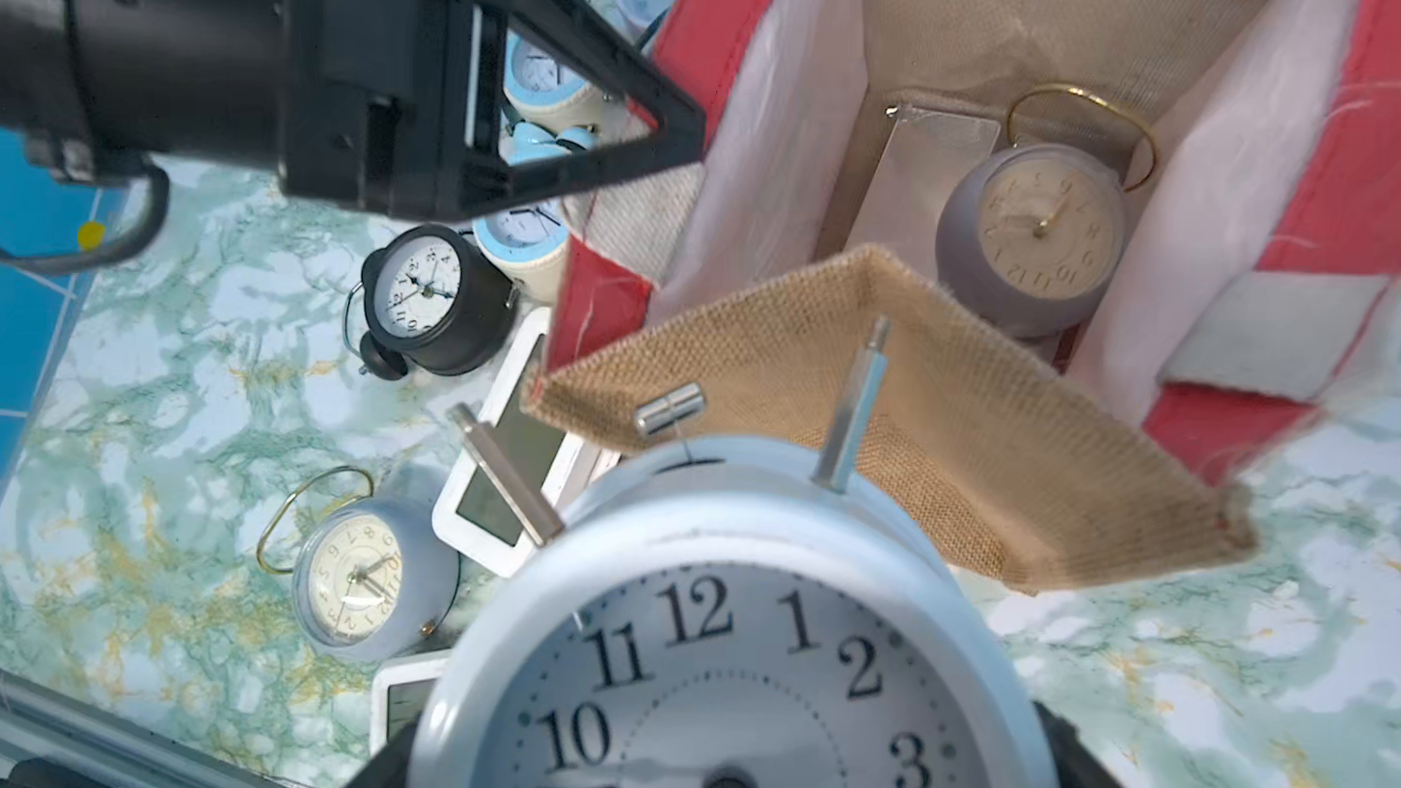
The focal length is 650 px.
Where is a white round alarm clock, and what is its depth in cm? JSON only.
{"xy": [731, 764], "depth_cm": 8.7}
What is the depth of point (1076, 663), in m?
0.32
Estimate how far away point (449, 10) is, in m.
0.14
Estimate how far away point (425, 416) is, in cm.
43.7
